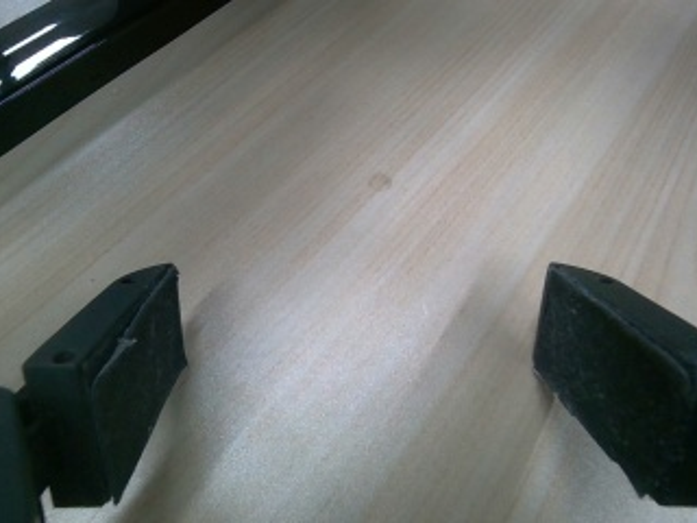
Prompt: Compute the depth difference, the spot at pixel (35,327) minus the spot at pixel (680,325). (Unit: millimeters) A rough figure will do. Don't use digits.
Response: Thirty-two millimetres

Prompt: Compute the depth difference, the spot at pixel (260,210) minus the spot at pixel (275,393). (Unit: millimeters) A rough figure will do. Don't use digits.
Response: Twenty-two millimetres

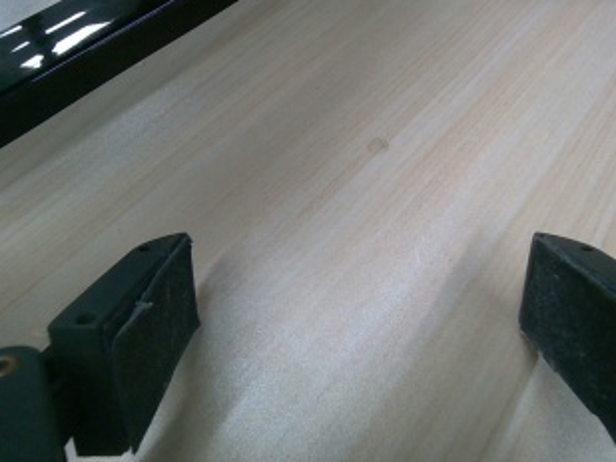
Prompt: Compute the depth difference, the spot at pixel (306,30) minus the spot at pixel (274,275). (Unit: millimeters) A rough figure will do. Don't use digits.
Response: Forty-four millimetres

